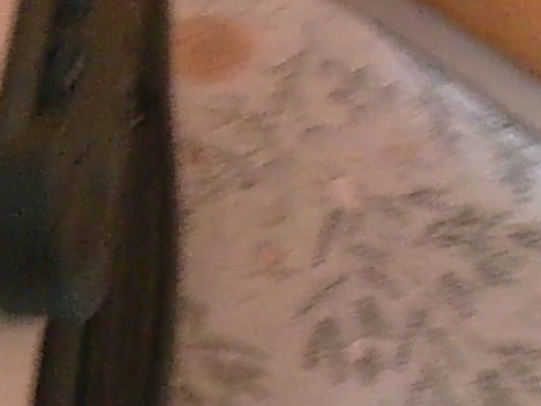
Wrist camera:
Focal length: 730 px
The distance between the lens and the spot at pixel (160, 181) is 27.2cm.
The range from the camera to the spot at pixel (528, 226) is 27.9cm.
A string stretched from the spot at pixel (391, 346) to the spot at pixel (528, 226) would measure 7.1cm.
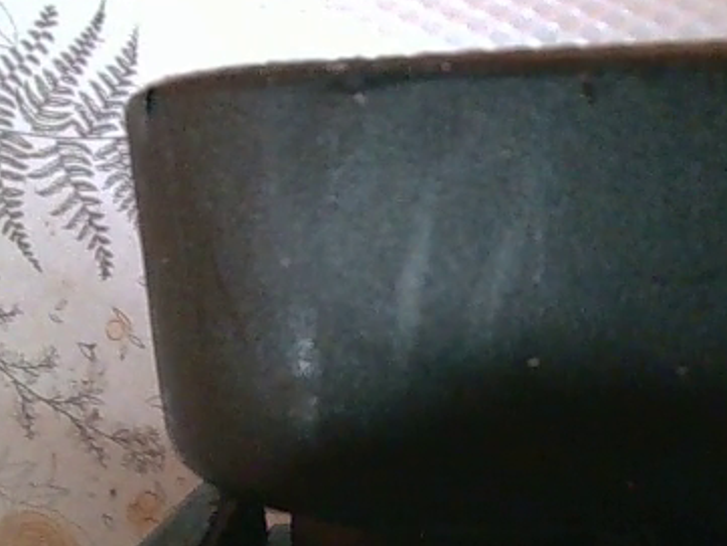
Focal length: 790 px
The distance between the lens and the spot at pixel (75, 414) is 29.5cm.
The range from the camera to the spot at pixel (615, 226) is 5.2cm.
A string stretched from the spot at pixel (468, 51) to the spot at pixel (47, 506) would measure 29.2cm.
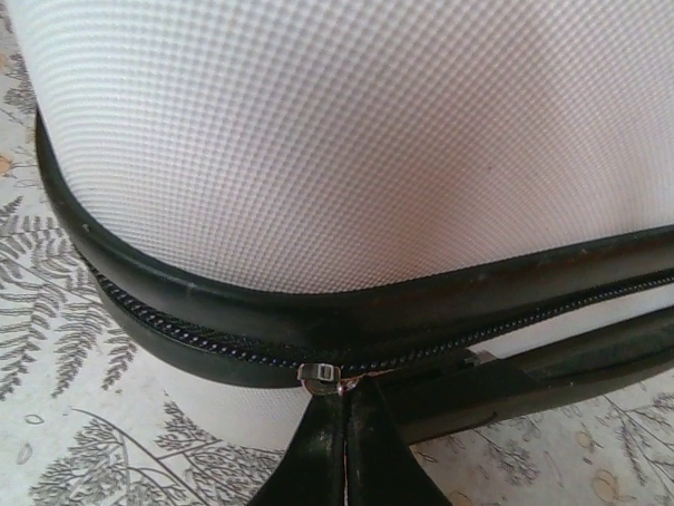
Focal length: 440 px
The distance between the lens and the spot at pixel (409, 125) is 6.2cm.
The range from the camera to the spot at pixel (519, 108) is 6.4cm.
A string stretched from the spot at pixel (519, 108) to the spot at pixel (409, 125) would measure 1.7cm.
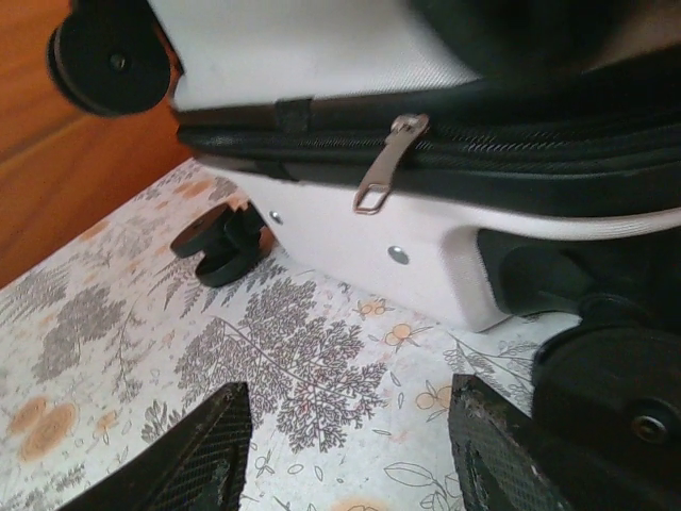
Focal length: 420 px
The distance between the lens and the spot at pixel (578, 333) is 13.0cm.
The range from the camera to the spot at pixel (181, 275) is 36.9cm.
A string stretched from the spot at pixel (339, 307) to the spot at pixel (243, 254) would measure 10.2cm.
